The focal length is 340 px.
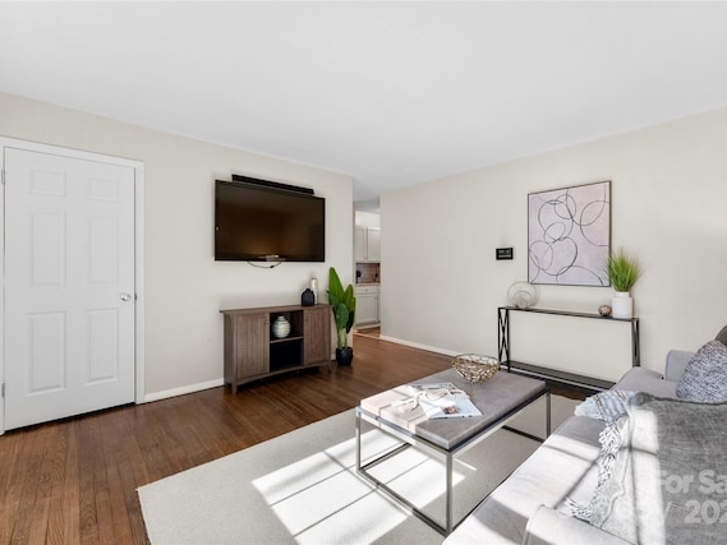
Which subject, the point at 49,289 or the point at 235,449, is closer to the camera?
the point at 235,449

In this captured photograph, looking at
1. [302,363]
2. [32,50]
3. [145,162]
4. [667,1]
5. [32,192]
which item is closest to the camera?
[667,1]

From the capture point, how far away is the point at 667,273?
9.29 ft

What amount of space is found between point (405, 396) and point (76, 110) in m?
3.26

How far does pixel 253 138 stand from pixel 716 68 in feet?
11.4

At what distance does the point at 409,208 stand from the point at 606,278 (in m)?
2.70

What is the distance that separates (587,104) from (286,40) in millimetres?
2233

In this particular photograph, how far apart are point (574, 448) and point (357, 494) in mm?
1054

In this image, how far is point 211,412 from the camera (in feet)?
9.09

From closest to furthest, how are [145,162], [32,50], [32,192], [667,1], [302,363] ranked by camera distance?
[667,1] < [32,50] < [32,192] < [145,162] < [302,363]

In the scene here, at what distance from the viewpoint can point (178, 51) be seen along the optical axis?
6.52 ft

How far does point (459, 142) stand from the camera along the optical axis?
335 centimetres

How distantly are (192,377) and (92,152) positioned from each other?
208cm

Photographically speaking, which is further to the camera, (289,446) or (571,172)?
(571,172)

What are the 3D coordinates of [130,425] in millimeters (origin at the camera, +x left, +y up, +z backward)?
(1713, -1133, -2559)

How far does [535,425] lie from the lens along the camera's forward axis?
2.42 metres

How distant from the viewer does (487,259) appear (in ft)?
13.4

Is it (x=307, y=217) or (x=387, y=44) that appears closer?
(x=387, y=44)

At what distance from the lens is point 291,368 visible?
3.56m

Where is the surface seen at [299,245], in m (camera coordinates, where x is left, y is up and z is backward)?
(0.73, 0.31, -3.92)

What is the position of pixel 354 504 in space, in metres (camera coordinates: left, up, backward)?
(0.04, -1.14, -1.66)

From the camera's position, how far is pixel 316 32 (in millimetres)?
1825

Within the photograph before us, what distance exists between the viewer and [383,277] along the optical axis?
5496 millimetres
